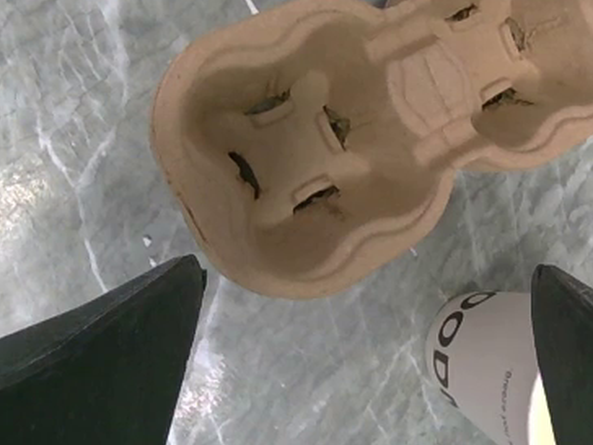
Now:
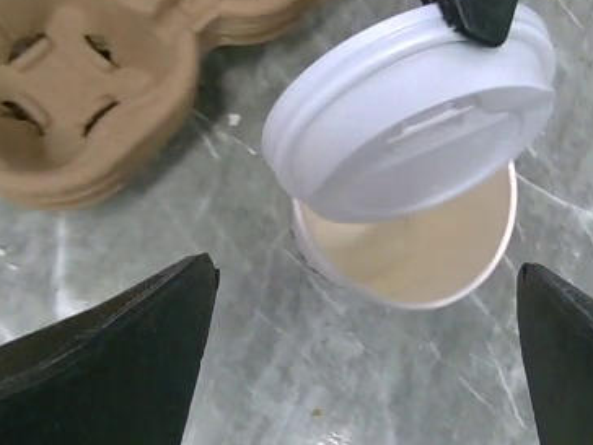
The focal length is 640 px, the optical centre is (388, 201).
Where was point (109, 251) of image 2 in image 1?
[260, 314]
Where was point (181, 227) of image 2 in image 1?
[330, 308]
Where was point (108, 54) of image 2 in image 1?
[340, 134]
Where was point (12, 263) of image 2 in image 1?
hidden
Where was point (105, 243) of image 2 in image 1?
[257, 305]
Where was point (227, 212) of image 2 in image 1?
[373, 305]
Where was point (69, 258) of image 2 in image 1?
[221, 310]
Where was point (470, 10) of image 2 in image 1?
moved
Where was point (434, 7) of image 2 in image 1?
moved
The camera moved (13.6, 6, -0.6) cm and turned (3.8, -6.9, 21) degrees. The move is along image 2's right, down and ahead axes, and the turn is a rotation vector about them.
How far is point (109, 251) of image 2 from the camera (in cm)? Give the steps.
Same point in image 1: (260, 314)
Lens distortion: small
Without the rotation = (260, 314) rotated by (-3.8, 6.9, -21) degrees = (392, 381)
Disparity in x = 392 - 109 = 283 px
Pixels from centre = 392 - 388 = 4 px
Depth = (focal length * move right - pixels from centre * move ahead) / disparity = (640 * 13.6 - 4 * (-0.6)) / 283 = (8704 - (-2.4)) / 283 = 8706.4 / 283 = 30.8 cm
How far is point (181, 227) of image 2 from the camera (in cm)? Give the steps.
Same point in image 1: (330, 308)
Lens distortion: small
Without the rotation = (330, 308) rotated by (-3.8, 6.9, -21) degrees = (456, 351)
Disparity in x = 456 - 181 = 275 px
Pixels from centre = 456 - 388 = 68 px
Depth = (focal length * move right - pixels from centre * move ahead) / disparity = (640 * 13.6 - 68 * (-0.6)) / 275 = (8704 - (-40.8)) / 275 = 8744.8 / 275 = 31.8 cm
